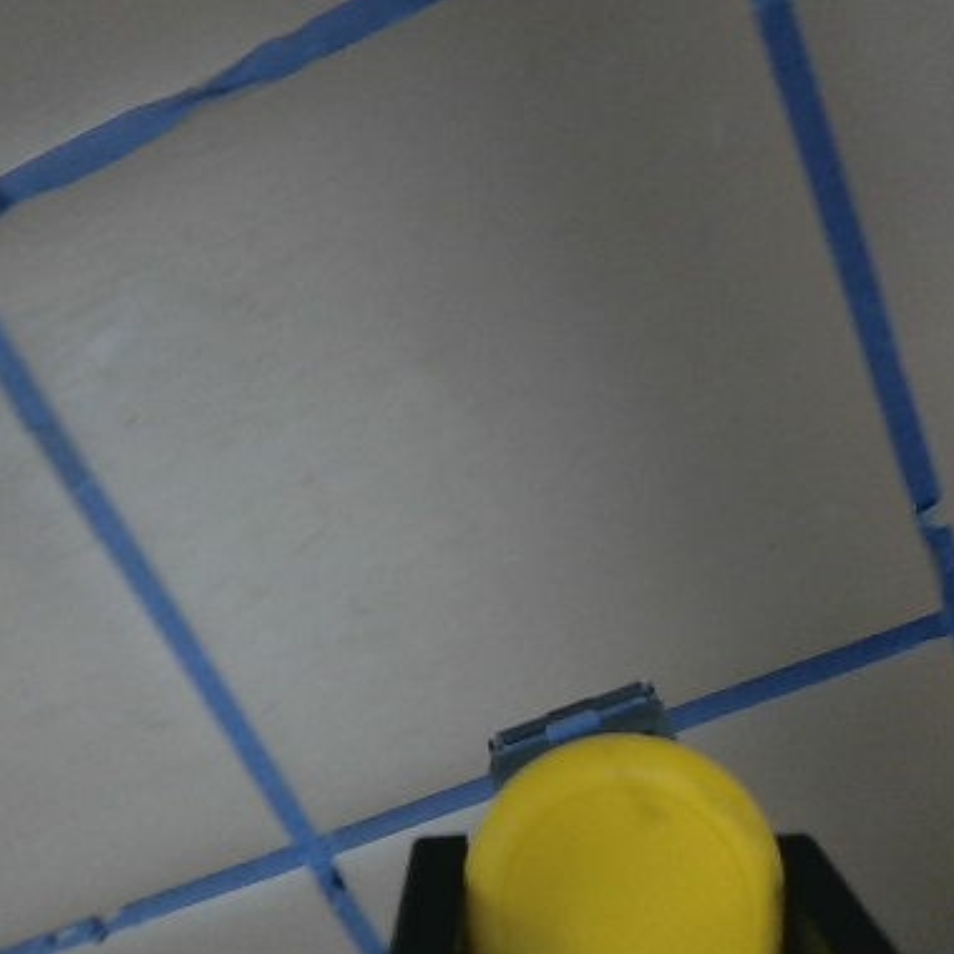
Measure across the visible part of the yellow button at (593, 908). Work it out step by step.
Actual span ≈ 3.7 cm
Edge pixels: (466, 908), (779, 908)
Apparent span = 779 − 466 = 313 px
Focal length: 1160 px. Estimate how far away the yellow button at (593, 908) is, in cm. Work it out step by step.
Distance = focal length × actual span / apparent span = 1160 × 3.7 / 313 = 13.7 cm
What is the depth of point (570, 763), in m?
0.143
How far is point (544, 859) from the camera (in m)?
0.140
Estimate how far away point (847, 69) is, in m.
0.314
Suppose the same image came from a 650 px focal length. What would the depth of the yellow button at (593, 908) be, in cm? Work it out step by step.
Distance = focal length × actual span / apparent span = 650 × 3.7 / 313 = 7.7 cm
